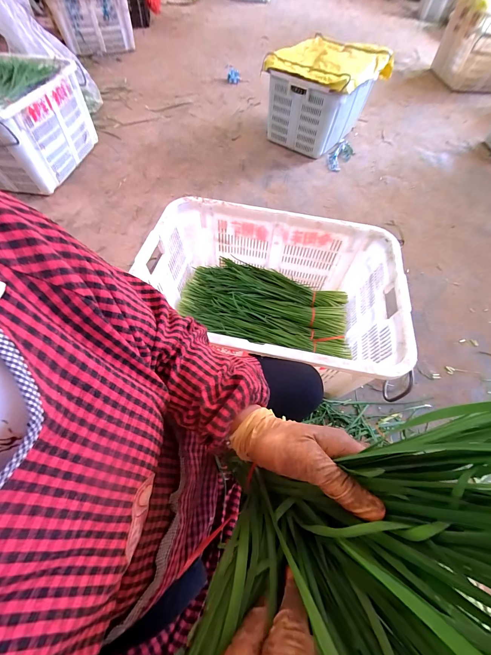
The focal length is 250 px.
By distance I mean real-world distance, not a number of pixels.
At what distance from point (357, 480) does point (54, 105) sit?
157.4cm

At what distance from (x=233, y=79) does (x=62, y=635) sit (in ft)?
7.79

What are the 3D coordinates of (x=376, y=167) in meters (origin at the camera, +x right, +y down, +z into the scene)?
(0.716, -0.873, 1.387)

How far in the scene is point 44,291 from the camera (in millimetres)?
182

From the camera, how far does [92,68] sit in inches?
62.04

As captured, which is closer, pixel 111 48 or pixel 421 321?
pixel 421 321

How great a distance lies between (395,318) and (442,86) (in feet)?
7.61

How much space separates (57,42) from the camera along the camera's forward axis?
3.825ft

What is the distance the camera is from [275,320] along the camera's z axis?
2.783 ft

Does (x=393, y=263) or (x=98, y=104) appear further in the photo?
(x=98, y=104)

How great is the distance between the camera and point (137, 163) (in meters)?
1.30

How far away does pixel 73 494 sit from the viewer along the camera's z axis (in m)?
0.18

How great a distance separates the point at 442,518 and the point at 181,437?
0.29 metres

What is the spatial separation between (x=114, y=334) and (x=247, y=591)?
0.772 feet

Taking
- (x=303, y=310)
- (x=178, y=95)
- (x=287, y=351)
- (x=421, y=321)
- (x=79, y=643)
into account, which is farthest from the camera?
(x=178, y=95)

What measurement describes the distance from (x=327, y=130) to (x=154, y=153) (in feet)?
3.21

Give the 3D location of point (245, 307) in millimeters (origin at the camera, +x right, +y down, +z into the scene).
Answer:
(1, -67, 838)

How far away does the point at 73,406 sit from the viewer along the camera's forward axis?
18.4 centimetres

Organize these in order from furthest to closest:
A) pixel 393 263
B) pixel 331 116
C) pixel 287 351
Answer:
1. pixel 331 116
2. pixel 393 263
3. pixel 287 351

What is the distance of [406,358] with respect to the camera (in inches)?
21.13

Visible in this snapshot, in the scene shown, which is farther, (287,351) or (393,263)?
(393,263)

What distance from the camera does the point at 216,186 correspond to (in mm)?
1322

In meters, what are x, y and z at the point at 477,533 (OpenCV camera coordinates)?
(0.141, 0.125, 0.153)
